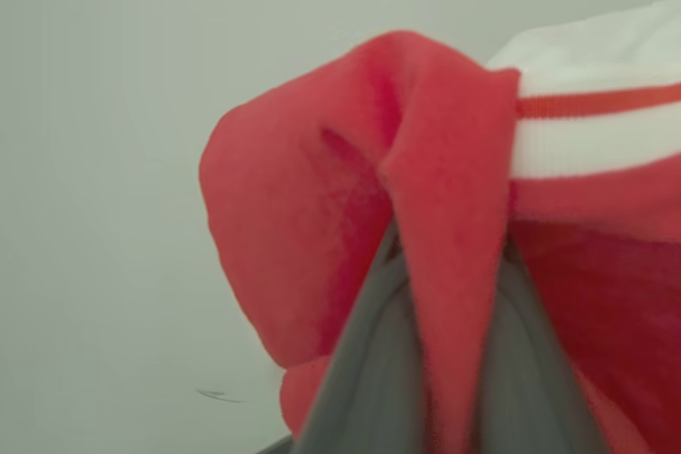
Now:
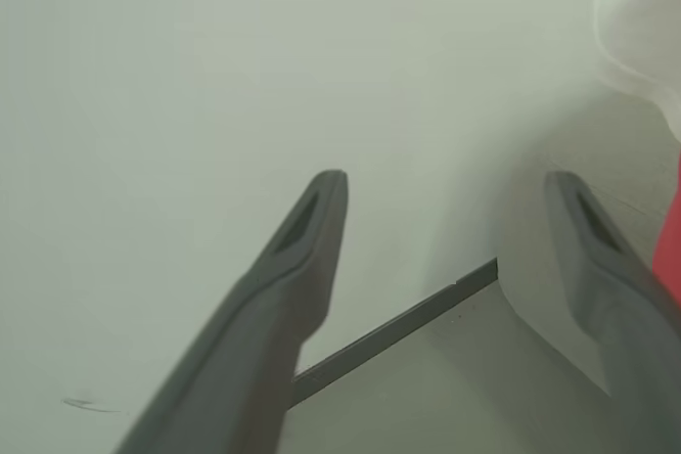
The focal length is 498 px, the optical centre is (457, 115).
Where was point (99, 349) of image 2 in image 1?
[231, 346]
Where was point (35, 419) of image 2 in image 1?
[177, 406]
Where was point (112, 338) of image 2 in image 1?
[242, 338]
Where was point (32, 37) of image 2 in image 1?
[179, 81]
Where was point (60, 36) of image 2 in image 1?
[202, 79]
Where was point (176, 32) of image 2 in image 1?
[297, 69]
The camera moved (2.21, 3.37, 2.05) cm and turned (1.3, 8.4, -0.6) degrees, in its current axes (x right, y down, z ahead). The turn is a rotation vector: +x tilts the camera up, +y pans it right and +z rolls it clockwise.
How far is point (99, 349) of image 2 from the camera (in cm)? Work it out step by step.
Match in image 1: (231, 346)
Lens distortion: too large to triangulate
Depth by eye: about 44.8 cm
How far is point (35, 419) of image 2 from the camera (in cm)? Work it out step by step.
Match in image 1: (177, 406)
Lens distortion: too large to triangulate
Depth by eye: about 43.3 cm
